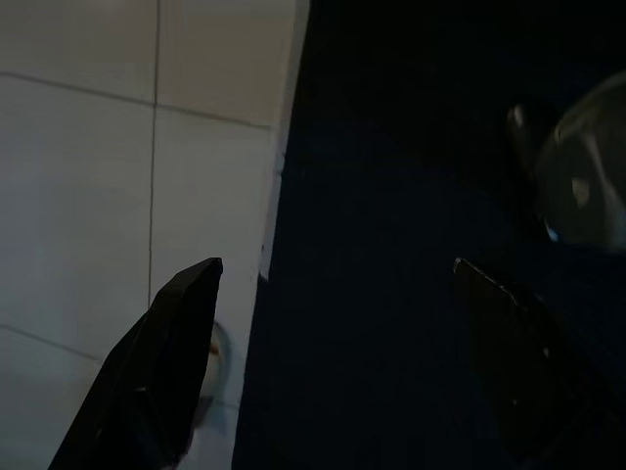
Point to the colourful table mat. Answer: Colourful table mat not visible.
Where in the image do you see the dark mat, and how far from the camera (in cm)? Answer: (391,195), 57.3 centimetres
